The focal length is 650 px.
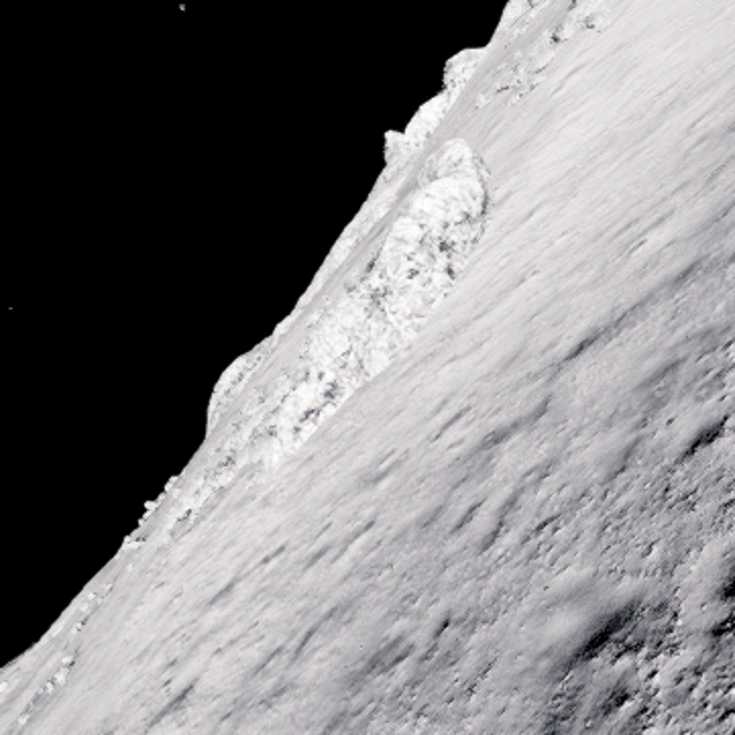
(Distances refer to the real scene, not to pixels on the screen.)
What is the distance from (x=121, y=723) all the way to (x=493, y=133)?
2483cm

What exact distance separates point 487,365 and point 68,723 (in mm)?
15941

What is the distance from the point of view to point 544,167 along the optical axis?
70.8ft

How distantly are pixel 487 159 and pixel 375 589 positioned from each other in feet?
67.4

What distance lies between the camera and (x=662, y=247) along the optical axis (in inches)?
454

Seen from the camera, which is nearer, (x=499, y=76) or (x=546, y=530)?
(x=546, y=530)

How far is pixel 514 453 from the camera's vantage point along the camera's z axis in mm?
10130

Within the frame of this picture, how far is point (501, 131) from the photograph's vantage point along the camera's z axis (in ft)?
90.2

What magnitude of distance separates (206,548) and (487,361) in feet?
38.1

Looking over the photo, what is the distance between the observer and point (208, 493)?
24.3 meters

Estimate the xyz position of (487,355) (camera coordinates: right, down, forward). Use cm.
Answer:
(281, -29, 1457)

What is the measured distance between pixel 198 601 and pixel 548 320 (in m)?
12.0

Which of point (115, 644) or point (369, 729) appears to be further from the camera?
point (115, 644)

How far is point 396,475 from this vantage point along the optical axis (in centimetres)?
1372

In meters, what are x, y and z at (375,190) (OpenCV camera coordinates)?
(0.83, -11.55, 42.63)

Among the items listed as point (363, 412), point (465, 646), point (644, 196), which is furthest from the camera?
point (363, 412)

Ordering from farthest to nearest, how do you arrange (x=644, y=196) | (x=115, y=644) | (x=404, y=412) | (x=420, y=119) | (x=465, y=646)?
(x=420, y=119)
(x=115, y=644)
(x=404, y=412)
(x=644, y=196)
(x=465, y=646)

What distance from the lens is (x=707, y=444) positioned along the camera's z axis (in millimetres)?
6373

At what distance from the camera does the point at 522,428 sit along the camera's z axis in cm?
1060

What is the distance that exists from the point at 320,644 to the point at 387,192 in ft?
99.5

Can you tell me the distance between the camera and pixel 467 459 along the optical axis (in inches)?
455

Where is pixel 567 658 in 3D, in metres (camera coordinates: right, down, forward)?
(1.86, 2.68, 5.81)

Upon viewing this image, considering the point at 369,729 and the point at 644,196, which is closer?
the point at 369,729
